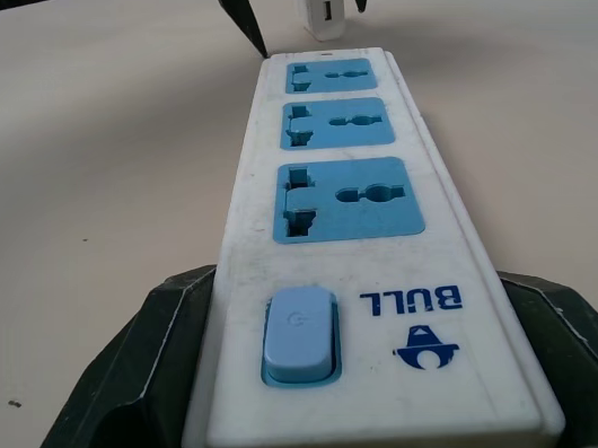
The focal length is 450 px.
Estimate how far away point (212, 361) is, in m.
0.070
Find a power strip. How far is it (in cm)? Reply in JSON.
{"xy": [368, 348], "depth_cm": 7.1}
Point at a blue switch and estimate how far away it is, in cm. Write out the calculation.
Position in the image: (300, 351)
Endpoints: (265, 336), (334, 334)
Size in pixels = √((334 − 265)² + (336 − 334)²) = 69 px
Real size ≈ 1.1 cm
Distance from the camera = focal length × real size / size in pixels = 450 × 1.1 / 69 = 7.2 cm
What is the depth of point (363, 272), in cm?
8.3
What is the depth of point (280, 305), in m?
0.074
